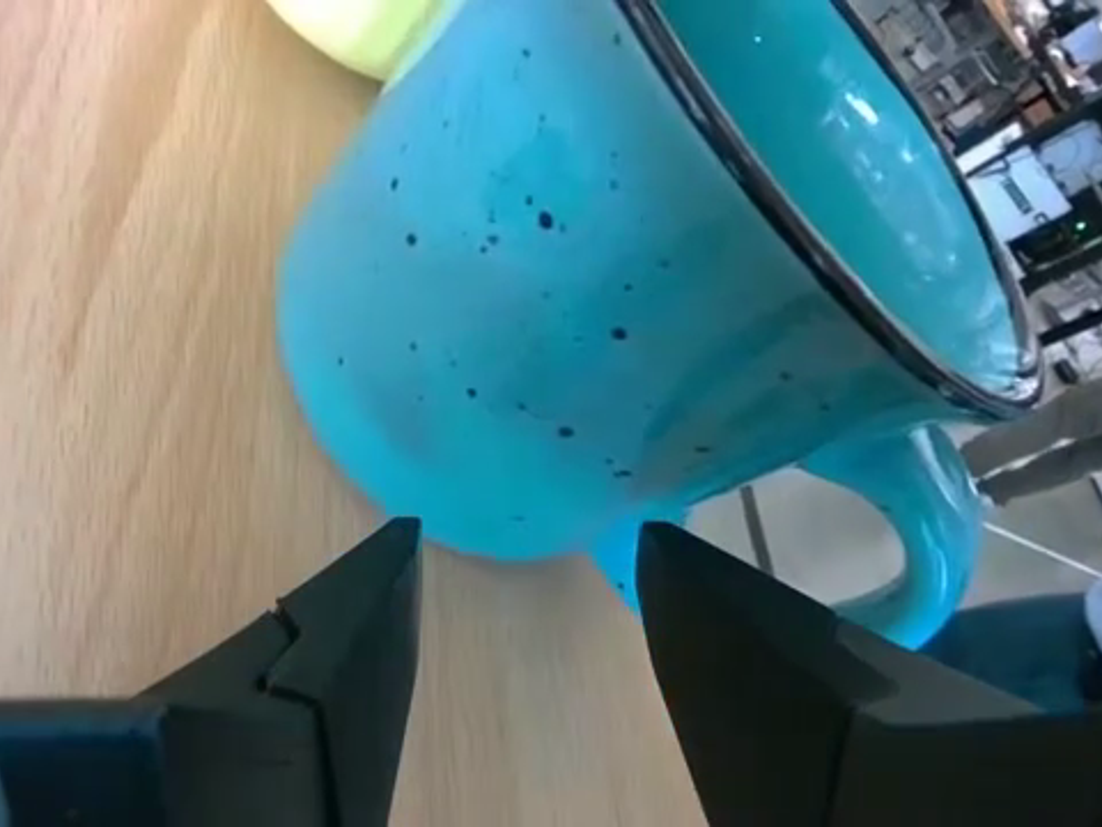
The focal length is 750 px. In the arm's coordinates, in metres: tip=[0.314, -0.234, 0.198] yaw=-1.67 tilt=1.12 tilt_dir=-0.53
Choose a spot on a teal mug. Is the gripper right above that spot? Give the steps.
Teal mug: at (646, 274)
Where the gripper would land: (370, 627)
Error right in the image ≈ -0.013 m (as if seen from straight overhead; perspective puts the point's pixel right of the landing spot)
Error up in the image ≈ 0.021 m
Image right, in the arm's axes = (cos(yaw), sin(yaw)) = (cos(-1.67), sin(-1.67)) = (-0.099, -0.995)
Image up, in the arm's axes = (-sin(yaw), cos(yaw)) = (0.995, -0.099)
Move = error right × image right + error up × image up = -0.013 × (-0.099, -0.995) + 0.021 × (0.995, -0.099) = (0.022, 0.011) m
New position = tip + move = (0.314, -0.234) + (0.022, 0.011) = (0.336, -0.223) m
Length of the move = √(0.022² + 0.011²) = 0.025 m
Lined up (within 0.02 m)? 0.025 ≥ 0.02, so no
